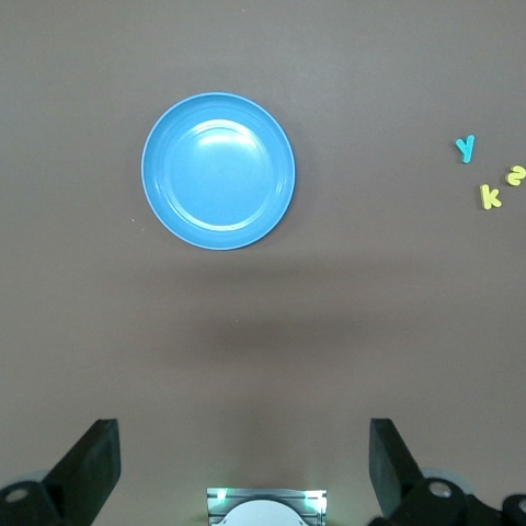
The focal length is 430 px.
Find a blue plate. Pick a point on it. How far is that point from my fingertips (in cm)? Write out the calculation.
Where the fingertips would meet: pixel (246, 428), depth ~ 16.4 cm
Blue plate: pixel (217, 170), depth ~ 55.9 cm
Forward = object depth - fingertip depth = 55.9 - 16.4 = 39.5 cm
Right of the fingertips ~ -6.3 cm
Down from the fingertips ~ -19.0 cm
Distance = sqrt(forward**2 + right**2 + down**2) = sqrt(39.5**2 + (-6.3)**2 + (-19.0)**2) = 44.3 cm
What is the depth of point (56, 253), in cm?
59.8
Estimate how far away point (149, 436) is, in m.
0.665
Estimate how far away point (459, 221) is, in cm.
57.3
